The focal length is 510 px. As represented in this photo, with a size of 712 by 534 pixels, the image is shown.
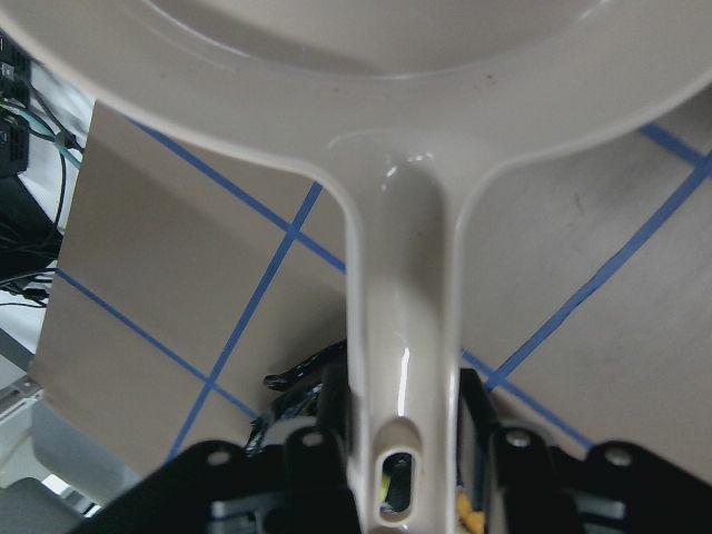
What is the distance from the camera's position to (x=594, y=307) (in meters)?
0.41

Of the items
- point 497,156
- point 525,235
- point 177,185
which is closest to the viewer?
point 497,156

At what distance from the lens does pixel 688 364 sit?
40.6cm

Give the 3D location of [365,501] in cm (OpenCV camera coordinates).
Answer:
(0.1, 6.7, 14.6)

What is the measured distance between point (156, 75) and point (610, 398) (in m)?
0.43

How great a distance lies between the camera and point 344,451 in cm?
10.9

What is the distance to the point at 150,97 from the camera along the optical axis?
132 millimetres

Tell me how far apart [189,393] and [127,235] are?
195 millimetres

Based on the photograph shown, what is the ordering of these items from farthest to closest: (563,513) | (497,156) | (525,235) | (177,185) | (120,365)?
(120,365)
(177,185)
(525,235)
(497,156)
(563,513)

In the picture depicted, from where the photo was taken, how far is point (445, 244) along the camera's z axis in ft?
0.47

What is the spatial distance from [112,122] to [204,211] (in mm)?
125

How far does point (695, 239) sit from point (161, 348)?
0.53 metres

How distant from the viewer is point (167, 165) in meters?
0.50

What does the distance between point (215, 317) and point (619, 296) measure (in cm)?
38.7

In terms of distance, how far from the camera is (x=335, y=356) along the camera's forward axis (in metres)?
0.51

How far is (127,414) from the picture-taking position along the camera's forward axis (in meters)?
0.65

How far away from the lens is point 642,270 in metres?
0.39

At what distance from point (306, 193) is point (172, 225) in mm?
156

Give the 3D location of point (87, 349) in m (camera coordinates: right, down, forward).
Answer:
(-0.337, 0.104, 0.634)

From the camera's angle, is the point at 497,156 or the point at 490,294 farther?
the point at 490,294

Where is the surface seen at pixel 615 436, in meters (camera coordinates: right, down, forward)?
(0.220, 0.147, 0.443)

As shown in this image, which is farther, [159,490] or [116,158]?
[116,158]

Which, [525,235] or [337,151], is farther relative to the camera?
[525,235]
